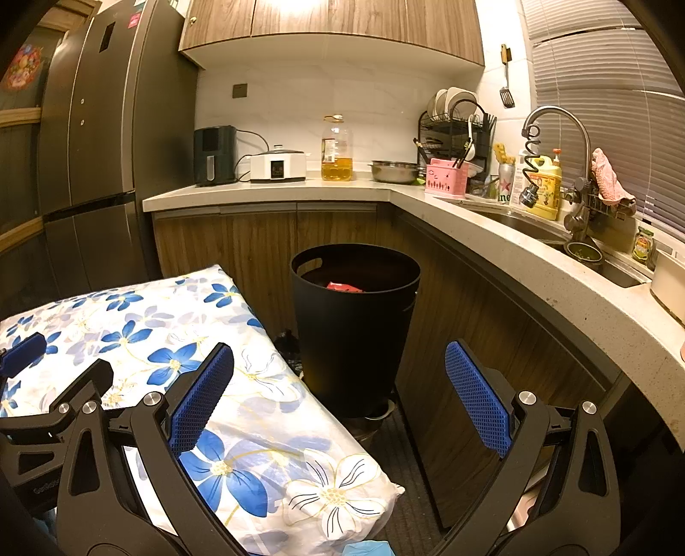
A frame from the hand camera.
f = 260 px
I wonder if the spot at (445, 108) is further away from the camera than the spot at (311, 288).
Yep.
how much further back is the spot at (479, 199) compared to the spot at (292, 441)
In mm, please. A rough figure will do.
722 mm.
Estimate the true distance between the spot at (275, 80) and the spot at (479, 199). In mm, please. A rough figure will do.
1227 mm.
